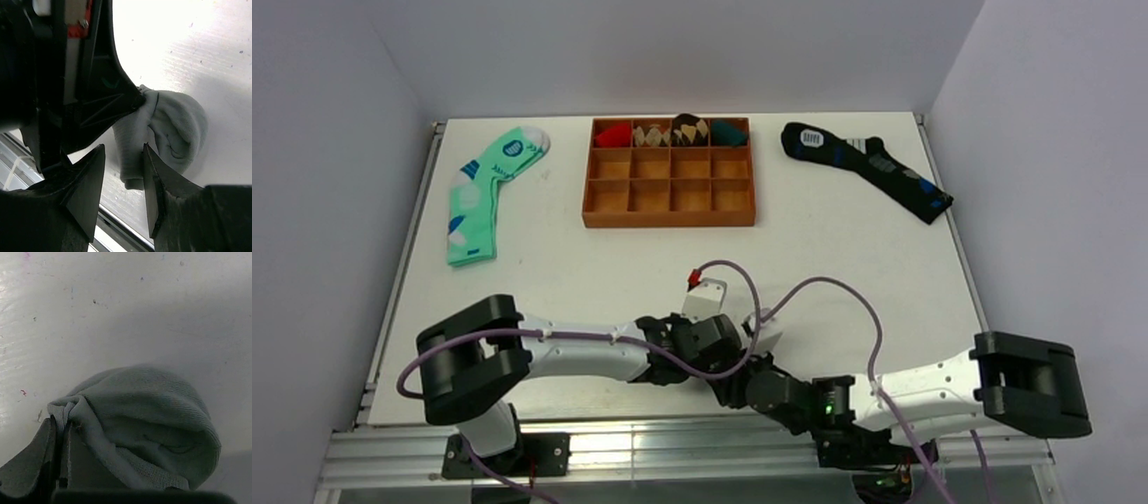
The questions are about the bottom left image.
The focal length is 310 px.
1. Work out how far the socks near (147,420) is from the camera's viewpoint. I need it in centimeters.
The socks near (147,420) sits about 15.3 cm away.
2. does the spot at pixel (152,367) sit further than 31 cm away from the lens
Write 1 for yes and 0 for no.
0
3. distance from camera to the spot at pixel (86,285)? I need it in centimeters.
Maybe 14.7 cm.
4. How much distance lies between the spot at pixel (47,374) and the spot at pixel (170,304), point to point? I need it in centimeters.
6.9 cm or so.
